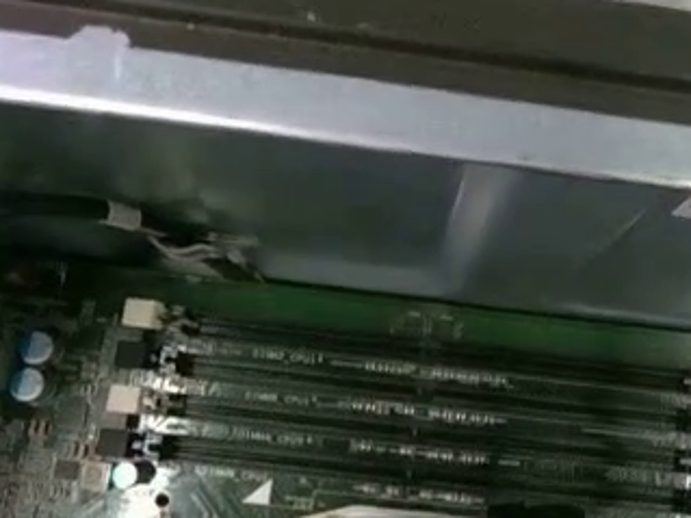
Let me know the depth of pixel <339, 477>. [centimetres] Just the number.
22.0
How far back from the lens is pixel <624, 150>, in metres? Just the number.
0.080
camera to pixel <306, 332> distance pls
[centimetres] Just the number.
22.7
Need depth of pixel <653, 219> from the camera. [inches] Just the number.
5.2
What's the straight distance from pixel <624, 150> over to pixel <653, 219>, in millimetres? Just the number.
56
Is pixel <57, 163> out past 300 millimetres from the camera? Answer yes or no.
no
